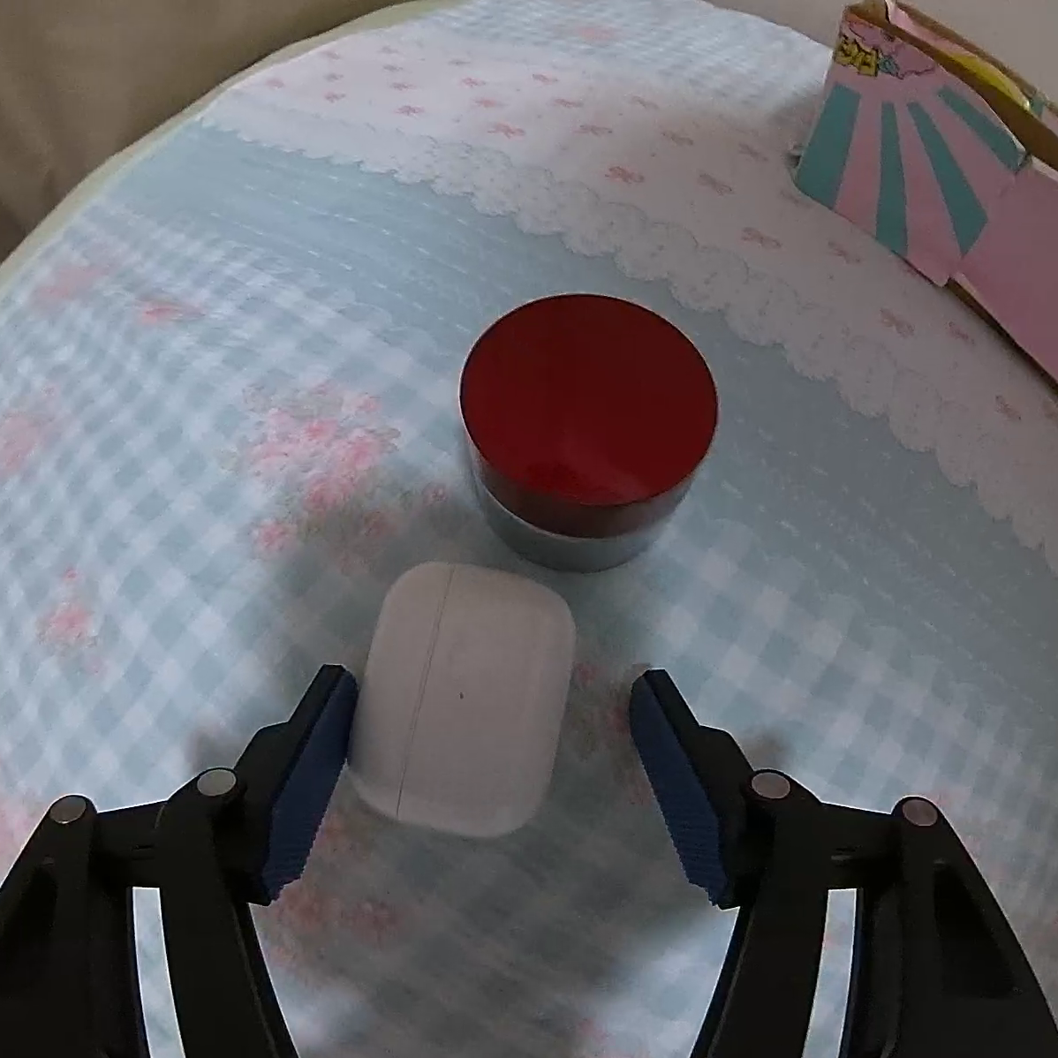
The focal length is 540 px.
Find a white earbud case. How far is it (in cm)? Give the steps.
Position in the image: (465, 699)
Endpoints: (361, 678), (562, 720)
Apparent size = √((562 − 361)² + (720 − 678)²) = 205 px
Actual size ≈ 4.5 cm
Distance from the camera = focal length × actual size ÷ apparent size = 540 × 4.5 ÷ 205 = 11.9 cm
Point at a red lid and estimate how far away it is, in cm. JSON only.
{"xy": [589, 438], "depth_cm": 11.0}
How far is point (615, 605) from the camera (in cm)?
13.5
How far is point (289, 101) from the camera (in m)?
0.235
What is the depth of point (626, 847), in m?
0.115
